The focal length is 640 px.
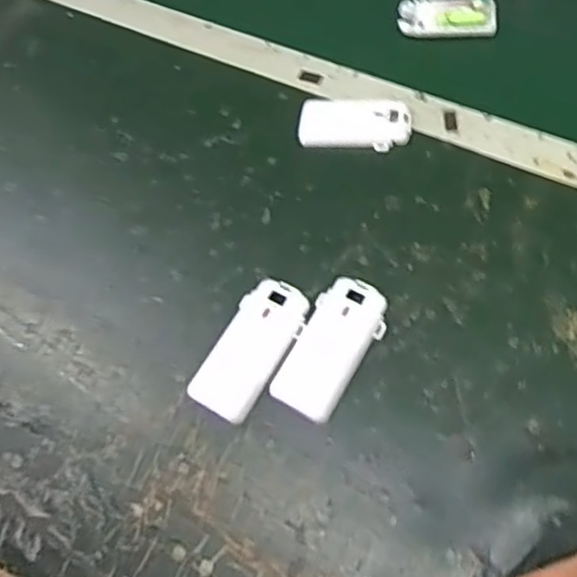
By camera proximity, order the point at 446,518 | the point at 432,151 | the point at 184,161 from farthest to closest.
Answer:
the point at 184,161 > the point at 432,151 > the point at 446,518

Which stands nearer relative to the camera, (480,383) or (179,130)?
(480,383)

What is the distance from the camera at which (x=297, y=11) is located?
3.175ft

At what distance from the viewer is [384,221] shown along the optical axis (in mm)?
504

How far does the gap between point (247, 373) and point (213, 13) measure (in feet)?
2.246

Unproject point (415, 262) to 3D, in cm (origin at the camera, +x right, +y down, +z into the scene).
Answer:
(9.7, -2.1, 48.5)

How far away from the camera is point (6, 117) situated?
2.127ft

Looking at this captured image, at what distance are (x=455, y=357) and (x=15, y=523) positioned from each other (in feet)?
0.961

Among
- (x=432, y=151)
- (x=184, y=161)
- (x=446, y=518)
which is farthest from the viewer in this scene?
(x=184, y=161)

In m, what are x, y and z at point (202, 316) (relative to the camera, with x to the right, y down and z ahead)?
(-0.058, 0.015, 0.502)

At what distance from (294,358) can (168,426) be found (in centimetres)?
9.1

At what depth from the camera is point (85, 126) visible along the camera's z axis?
0.619 m

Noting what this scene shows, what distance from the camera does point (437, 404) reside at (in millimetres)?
439

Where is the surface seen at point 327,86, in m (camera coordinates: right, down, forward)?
(0.036, -0.187, 0.577)

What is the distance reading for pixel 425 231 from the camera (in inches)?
19.40

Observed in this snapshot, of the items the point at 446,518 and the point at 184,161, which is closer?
the point at 446,518

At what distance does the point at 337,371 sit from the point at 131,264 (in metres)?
0.189

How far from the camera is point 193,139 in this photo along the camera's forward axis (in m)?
0.584

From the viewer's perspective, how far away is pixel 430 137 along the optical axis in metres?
0.527

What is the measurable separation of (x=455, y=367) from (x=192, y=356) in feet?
0.599

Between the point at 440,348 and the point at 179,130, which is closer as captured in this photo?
the point at 440,348

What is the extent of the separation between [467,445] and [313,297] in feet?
0.473

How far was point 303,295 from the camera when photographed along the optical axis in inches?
19.09
